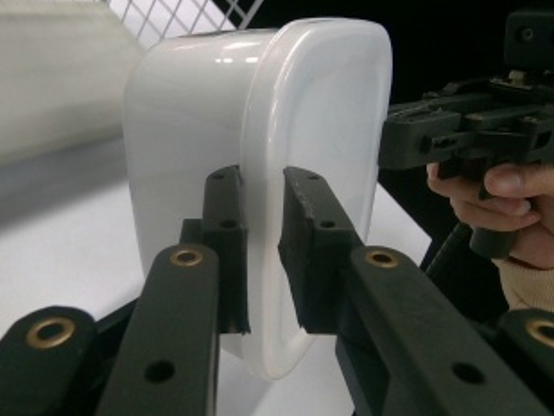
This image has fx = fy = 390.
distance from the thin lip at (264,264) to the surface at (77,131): 222 millimeters
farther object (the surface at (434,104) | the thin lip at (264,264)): the surface at (434,104)
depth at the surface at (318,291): 85 millimeters
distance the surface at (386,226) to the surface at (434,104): 304 millimeters
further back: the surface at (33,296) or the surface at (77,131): the surface at (77,131)
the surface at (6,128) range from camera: 242 millimeters
